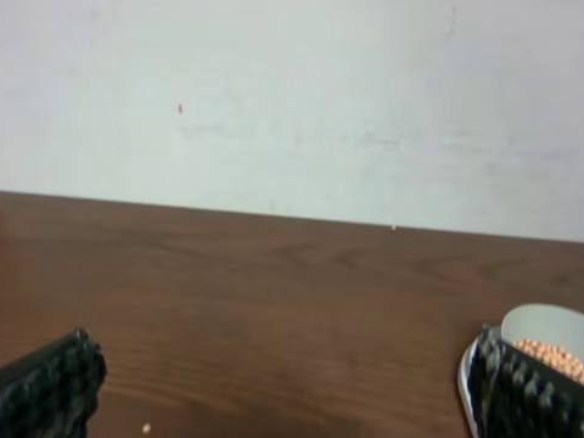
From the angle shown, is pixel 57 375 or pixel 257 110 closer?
pixel 57 375

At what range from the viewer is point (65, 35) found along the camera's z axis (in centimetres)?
53.6

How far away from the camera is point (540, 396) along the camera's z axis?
0.07m

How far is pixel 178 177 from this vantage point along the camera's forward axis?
2.066 ft

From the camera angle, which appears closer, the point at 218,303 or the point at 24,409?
the point at 24,409

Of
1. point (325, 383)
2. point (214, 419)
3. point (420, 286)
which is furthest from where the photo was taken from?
point (420, 286)

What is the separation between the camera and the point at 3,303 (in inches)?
17.56

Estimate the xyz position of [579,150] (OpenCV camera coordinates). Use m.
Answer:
(0.414, -0.099, 0.565)

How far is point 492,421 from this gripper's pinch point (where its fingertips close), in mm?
50

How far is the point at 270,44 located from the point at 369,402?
1.452 ft

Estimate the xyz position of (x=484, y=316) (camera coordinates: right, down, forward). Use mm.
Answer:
(234, 119, 478)

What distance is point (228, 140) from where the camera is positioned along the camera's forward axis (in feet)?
1.95

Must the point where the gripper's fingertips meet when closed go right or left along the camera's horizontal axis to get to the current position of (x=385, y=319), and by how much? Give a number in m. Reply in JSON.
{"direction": "right", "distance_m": 0.111}

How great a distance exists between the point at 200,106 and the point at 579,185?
578 mm

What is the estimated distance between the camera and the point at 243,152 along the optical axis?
60.1 centimetres

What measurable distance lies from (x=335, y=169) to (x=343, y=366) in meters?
0.30

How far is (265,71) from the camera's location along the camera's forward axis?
1.769ft

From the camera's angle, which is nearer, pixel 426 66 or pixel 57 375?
pixel 57 375

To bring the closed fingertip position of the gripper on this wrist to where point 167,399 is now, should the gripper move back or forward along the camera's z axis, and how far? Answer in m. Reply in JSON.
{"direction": "forward", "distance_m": 0.264}

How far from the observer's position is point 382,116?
55.9 centimetres

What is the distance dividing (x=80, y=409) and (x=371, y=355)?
1.208ft

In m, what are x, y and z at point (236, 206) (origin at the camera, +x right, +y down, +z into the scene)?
(-0.091, -0.021, 0.650)

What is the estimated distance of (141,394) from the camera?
36.3 centimetres

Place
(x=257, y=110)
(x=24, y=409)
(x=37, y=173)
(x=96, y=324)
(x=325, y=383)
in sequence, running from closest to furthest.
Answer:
(x=24, y=409)
(x=325, y=383)
(x=96, y=324)
(x=257, y=110)
(x=37, y=173)

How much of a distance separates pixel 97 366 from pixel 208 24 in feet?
1.68

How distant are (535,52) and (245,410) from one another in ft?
1.79

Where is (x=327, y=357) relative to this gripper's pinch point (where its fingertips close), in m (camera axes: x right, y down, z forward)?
(0.039, 0.111, 0.318)
